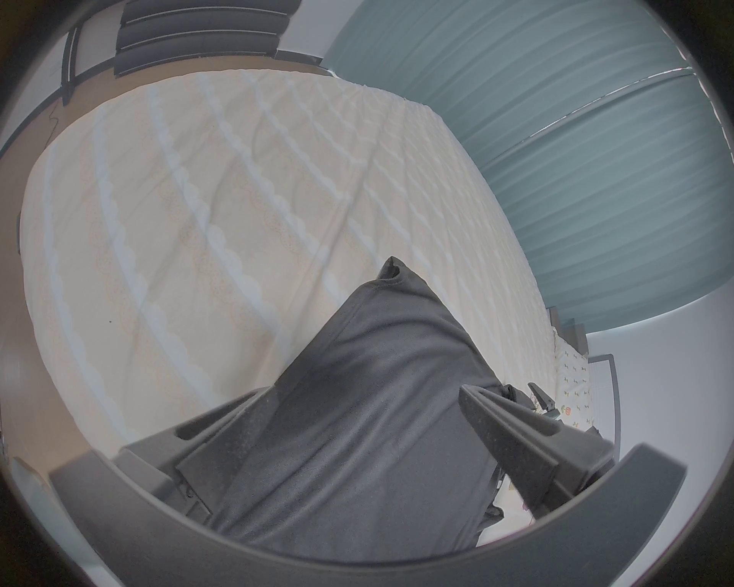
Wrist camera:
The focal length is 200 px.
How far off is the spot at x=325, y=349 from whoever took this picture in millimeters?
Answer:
176 millimeters
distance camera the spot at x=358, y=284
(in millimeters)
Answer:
221 millimeters
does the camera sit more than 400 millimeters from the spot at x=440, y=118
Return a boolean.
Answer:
True
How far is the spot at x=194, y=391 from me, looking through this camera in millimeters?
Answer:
110 millimeters
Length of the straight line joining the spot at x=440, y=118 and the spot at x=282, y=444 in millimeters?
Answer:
1343 millimeters
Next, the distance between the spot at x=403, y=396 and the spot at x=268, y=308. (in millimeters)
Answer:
174 millimeters
